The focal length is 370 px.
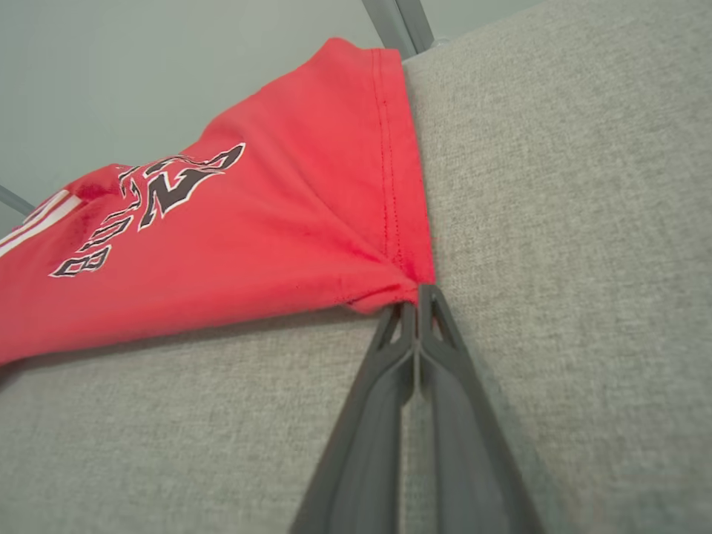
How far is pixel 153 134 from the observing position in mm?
687

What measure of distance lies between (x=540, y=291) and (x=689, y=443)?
4.4cm

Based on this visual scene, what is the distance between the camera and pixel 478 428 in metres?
0.058

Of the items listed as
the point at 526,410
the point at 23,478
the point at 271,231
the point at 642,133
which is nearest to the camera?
the point at 526,410

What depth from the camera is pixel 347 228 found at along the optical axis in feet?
0.423

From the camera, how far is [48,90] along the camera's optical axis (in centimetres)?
64.5

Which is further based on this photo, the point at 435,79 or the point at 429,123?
the point at 435,79

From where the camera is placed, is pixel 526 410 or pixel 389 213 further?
pixel 389 213

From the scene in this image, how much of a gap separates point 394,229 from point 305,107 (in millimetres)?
101

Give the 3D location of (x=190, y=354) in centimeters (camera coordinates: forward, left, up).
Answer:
(15.1, 6.3, -3.4)

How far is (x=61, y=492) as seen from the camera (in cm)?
14.9

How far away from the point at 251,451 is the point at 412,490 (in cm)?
5.2

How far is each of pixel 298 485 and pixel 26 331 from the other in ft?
0.597

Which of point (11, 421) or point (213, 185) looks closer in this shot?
point (213, 185)

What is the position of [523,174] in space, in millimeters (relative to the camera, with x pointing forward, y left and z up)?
(115, -56, 31)

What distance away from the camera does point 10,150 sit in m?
0.775

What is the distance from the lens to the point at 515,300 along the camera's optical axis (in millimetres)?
93

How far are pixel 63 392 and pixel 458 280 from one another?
198 mm

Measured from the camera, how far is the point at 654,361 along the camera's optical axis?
0.070m

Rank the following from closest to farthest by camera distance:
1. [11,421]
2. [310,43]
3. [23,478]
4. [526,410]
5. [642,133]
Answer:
[526,410]
[642,133]
[23,478]
[11,421]
[310,43]

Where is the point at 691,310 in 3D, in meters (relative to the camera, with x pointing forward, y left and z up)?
(0.071, -0.074, -0.010)

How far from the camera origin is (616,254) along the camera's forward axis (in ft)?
0.281

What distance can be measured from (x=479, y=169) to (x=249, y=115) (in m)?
0.135
